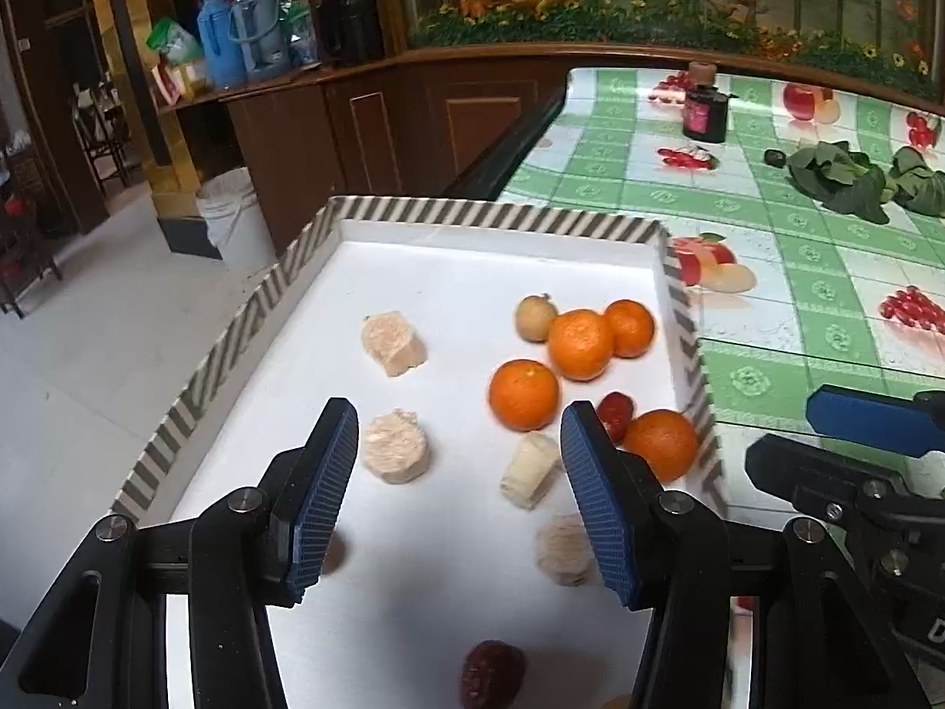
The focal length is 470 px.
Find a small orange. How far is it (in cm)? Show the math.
Position in the image: (525, 391)
Opposite edges: (488, 395), (559, 395)
Apparent span = 559 - 488 = 71 px
Real span ≈ 3.1 cm
Distance = focal length · real span / apparent span = 470 · 3.1 / 71 = 20.5 cm
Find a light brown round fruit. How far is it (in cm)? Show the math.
Position in the image: (533, 314)
Opposite edges: (524, 339), (545, 295)
Apparent span = √((545 - 524)² + (339 - 295)²) = 49 px
Real span ≈ 2.5 cm
Distance = focal length · real span / apparent span = 470 · 2.5 / 49 = 24.0 cm
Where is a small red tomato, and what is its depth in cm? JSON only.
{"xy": [614, 412], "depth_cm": 19.2}
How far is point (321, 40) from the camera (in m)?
1.258
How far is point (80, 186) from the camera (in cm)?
253.5
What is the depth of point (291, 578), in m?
0.064
